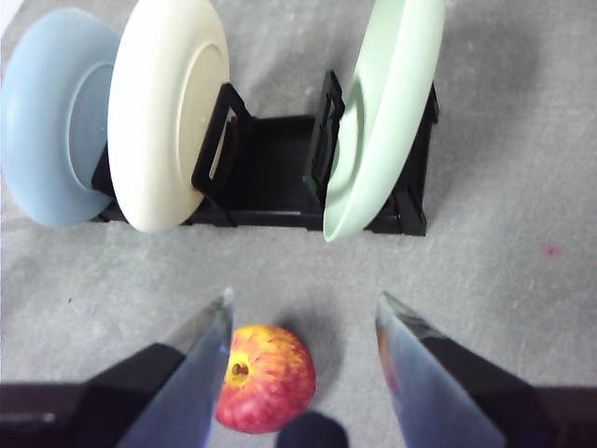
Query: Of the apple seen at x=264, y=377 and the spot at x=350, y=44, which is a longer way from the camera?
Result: The spot at x=350, y=44.
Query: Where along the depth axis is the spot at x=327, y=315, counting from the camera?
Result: Approx. 13.1 inches.
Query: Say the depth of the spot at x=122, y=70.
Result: Approx. 9.7 inches.
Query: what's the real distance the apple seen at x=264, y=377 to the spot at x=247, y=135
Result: Approx. 9.5 inches.
